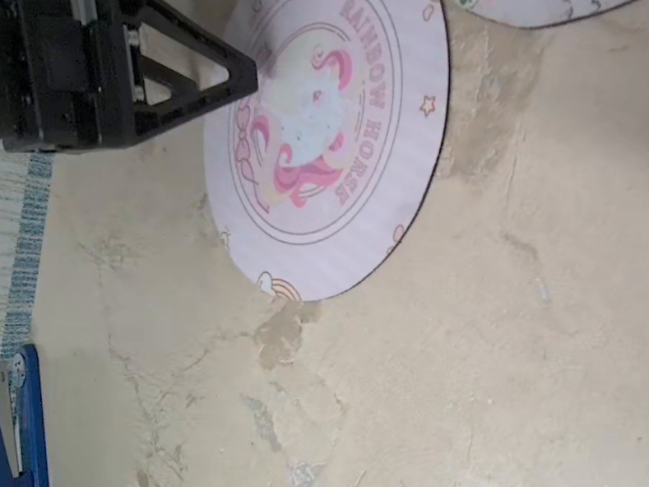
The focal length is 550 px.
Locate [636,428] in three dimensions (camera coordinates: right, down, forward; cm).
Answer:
(10.9, 6.0, 17.2)

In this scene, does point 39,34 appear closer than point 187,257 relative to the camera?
Yes

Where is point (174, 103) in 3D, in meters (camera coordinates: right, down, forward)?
(-0.063, -0.057, 0.275)

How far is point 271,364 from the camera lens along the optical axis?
315 mm

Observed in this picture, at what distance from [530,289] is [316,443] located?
0.140 metres

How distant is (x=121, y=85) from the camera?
26.1cm

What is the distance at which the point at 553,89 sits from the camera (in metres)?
0.208

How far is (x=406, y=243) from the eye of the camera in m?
0.252

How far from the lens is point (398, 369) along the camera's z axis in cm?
25.0

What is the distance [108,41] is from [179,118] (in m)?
0.038

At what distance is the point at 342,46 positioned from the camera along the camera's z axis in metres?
0.292

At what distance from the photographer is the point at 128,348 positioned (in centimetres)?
42.8

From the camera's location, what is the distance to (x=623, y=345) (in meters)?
0.178

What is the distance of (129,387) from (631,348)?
35.4cm

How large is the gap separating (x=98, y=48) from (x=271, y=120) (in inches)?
3.75

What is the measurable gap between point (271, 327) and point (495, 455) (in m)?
0.149

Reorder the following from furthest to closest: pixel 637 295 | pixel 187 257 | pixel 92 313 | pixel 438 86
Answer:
pixel 92 313 > pixel 187 257 > pixel 438 86 > pixel 637 295

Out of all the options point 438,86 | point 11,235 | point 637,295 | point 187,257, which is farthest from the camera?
point 11,235

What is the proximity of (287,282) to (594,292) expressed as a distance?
0.168m

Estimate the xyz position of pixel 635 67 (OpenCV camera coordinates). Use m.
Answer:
(0.110, -0.058, 0.187)

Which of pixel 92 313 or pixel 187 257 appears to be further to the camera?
pixel 92 313

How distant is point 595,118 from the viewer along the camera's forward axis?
7.68 inches

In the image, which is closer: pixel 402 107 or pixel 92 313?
pixel 402 107
